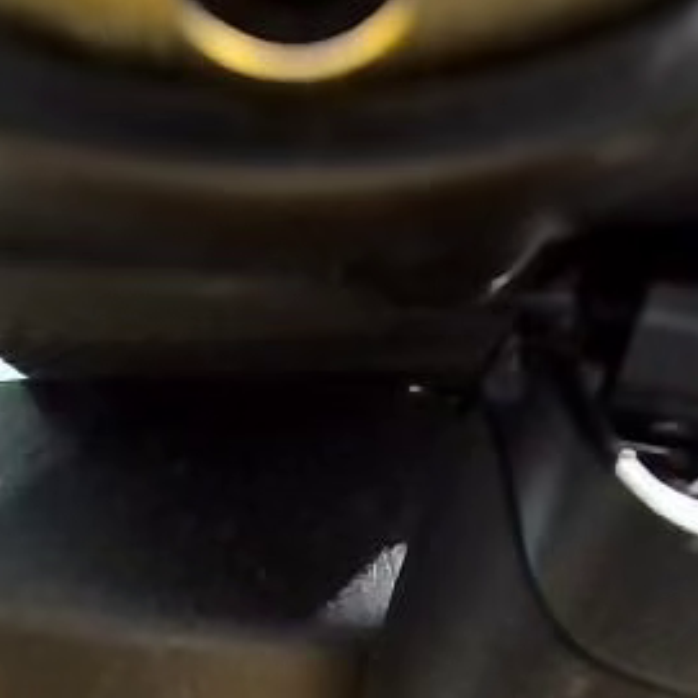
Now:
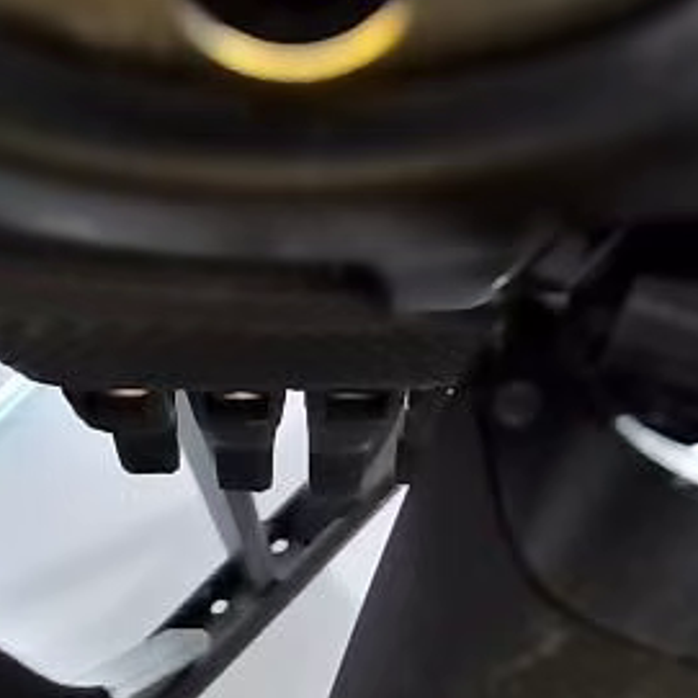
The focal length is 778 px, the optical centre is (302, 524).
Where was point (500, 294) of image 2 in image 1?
on the gripper
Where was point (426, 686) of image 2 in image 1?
on the gripper
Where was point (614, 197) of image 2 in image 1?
on the gripper
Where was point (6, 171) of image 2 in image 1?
on the gripper
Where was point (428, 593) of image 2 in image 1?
on the gripper
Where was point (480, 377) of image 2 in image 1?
on the gripper
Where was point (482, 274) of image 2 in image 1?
on the gripper
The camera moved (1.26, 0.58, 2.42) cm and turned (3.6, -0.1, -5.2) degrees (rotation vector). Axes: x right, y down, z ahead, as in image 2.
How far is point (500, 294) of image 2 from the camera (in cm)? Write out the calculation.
Same point in image 1: it moves with the camera, so can't triangulate
Estimated depth ≈ 6.0 cm
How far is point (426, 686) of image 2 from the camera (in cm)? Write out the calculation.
Same point in image 1: it moves with the camera, so can't triangulate
Estimated depth ≈ 6.7 cm
